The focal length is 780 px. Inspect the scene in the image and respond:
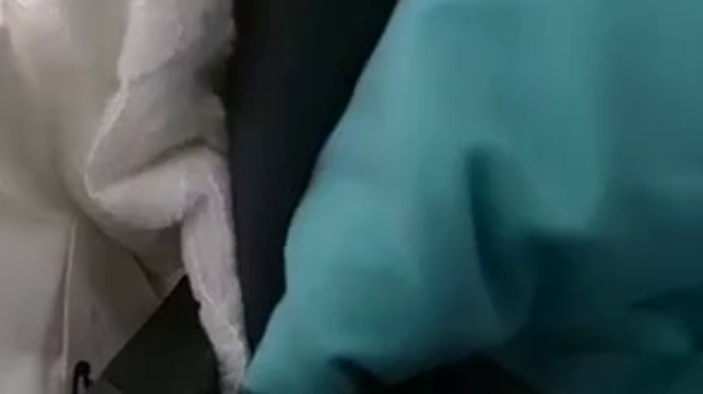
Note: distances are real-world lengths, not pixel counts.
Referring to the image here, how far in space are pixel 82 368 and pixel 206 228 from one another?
3.5cm

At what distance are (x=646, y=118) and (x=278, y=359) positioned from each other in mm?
42

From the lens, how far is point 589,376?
0.305 feet

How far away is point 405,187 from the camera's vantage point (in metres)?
0.08

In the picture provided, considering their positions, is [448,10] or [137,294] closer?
[448,10]

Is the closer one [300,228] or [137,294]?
[300,228]

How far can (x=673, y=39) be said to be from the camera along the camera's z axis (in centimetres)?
8.0

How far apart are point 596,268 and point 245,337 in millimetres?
37

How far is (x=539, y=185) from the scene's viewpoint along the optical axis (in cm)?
7.8

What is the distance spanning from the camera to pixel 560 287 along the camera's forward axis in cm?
8.4

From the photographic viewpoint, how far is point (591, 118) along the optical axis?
0.08 meters

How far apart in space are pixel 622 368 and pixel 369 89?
0.04m

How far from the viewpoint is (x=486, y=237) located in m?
0.08

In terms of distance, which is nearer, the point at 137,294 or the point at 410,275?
the point at 410,275

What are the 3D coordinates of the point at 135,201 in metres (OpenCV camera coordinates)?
(-0.027, 0.001, 0.092)

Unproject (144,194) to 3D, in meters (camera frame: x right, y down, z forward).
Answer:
(-0.025, 0.000, 0.092)

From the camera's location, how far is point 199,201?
3.58 inches

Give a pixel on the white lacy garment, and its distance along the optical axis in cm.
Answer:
[206, 263], 8.8 cm
